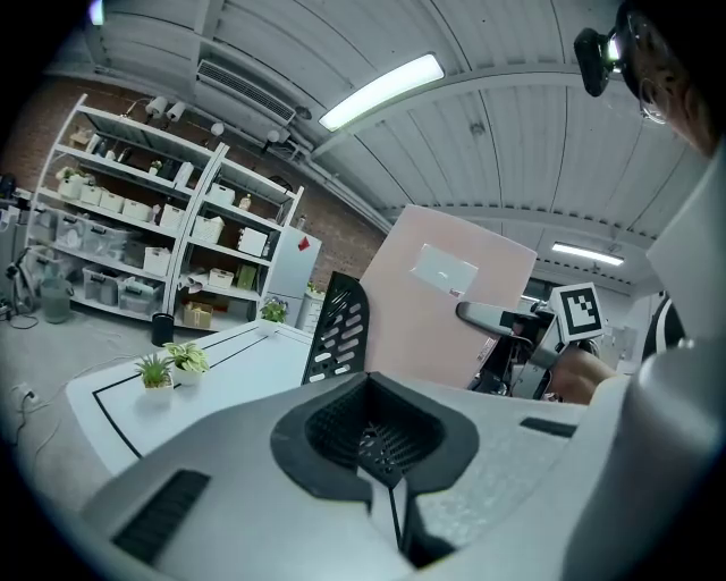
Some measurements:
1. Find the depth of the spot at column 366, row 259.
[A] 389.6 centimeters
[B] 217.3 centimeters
A
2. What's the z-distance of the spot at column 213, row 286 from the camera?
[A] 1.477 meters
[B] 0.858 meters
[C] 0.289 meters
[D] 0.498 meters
A
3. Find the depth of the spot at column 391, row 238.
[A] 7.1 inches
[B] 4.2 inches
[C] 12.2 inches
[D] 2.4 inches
C
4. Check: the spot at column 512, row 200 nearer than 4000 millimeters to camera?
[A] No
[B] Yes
B
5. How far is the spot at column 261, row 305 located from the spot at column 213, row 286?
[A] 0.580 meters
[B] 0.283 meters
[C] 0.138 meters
A
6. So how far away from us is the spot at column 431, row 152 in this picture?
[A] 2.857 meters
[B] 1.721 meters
B
